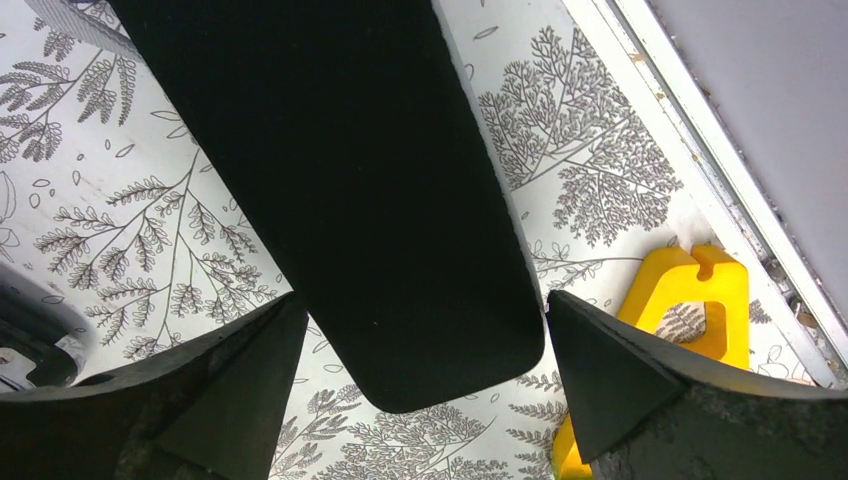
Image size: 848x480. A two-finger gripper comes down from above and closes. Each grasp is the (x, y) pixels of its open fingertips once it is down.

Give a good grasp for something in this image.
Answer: [[612, 266], [772, 314]]

